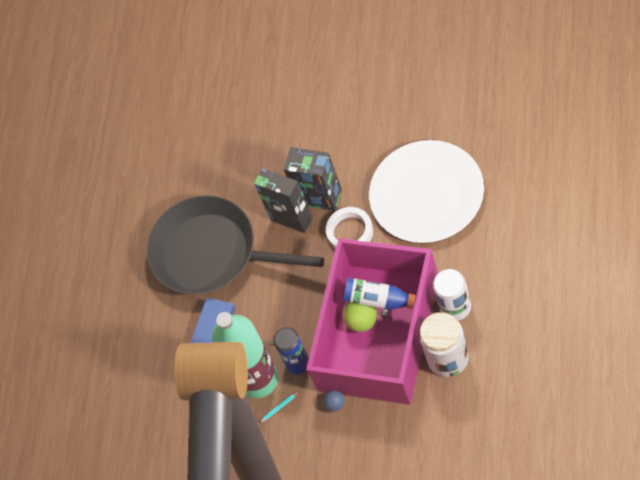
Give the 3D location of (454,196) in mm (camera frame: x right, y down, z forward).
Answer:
(292, -94, 3707)

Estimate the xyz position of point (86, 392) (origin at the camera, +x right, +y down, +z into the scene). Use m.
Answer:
(-0.500, 0.327, 3.662)

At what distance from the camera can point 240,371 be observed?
111.66 inches

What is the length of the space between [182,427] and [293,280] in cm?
39.8

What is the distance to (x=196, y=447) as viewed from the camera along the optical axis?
281.1 centimetres

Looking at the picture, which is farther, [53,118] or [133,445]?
[53,118]

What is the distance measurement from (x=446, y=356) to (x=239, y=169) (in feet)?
2.351

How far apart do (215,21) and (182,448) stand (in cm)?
106.1

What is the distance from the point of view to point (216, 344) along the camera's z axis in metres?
2.839

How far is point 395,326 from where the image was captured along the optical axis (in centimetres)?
359.6

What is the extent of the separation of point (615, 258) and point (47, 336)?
1237 millimetres

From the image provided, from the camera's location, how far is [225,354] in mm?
2810

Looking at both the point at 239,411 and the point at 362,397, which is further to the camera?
the point at 362,397

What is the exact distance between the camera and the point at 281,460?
11.522 ft

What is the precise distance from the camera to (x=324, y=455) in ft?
11.483

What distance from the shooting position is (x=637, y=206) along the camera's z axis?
362.2 centimetres

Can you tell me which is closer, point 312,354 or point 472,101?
point 312,354
